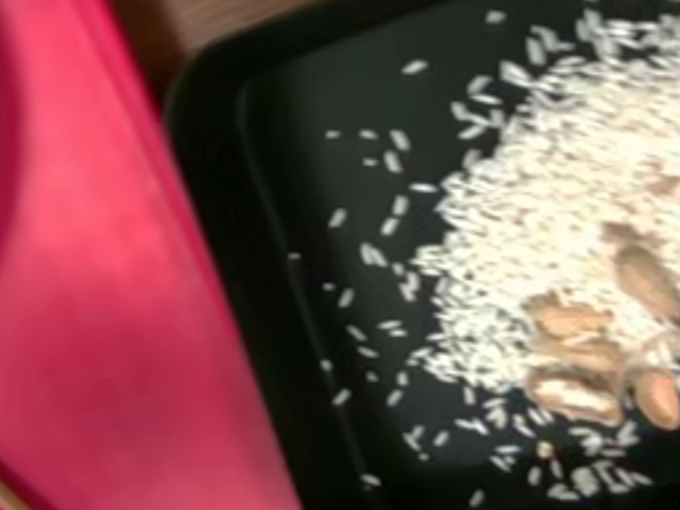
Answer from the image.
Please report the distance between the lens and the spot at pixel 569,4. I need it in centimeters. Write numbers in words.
Twenty-six centimetres
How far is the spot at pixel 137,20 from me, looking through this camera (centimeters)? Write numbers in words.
Twenty-eight centimetres
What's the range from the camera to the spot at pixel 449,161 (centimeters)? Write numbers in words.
Twenty-seven centimetres
